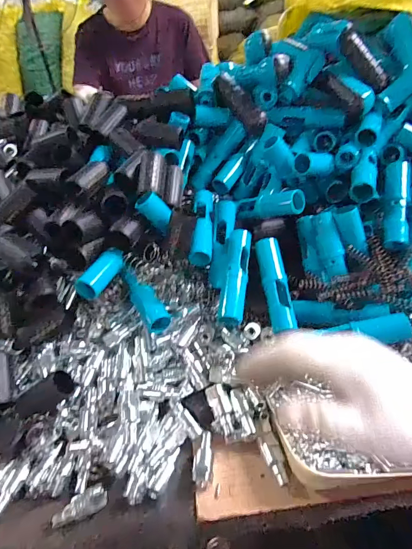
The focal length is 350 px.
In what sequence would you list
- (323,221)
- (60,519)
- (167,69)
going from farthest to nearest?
(167,69)
(323,221)
(60,519)

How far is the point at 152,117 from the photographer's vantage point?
56.8 cm

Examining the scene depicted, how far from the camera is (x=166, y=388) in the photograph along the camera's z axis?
16.67 inches

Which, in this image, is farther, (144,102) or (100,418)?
(144,102)

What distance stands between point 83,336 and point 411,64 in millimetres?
608

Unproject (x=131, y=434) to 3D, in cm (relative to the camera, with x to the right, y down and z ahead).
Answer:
(-8.1, 17.4, 39.0)

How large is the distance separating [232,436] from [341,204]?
346mm

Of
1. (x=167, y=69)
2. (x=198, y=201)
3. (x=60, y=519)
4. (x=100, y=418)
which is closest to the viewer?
(x=60, y=519)

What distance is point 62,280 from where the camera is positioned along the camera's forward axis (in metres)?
0.498

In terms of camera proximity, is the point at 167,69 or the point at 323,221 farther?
the point at 167,69

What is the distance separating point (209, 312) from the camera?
1.497 feet

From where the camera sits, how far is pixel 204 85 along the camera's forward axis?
610mm

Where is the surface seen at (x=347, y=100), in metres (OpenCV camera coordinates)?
(0.209, -0.256, 0.514)

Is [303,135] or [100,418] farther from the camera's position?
[303,135]

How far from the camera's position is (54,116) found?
2.117ft

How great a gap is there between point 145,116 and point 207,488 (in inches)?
20.73

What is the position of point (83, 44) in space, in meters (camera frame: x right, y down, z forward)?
(-0.497, -0.931, 1.417)

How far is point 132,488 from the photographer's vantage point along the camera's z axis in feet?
1.231

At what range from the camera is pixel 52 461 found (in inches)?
16.21

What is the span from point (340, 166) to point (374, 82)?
15.1 cm

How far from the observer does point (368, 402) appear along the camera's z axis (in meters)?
0.215

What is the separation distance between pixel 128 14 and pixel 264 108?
1.132 metres

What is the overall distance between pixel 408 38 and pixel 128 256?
1.710 feet
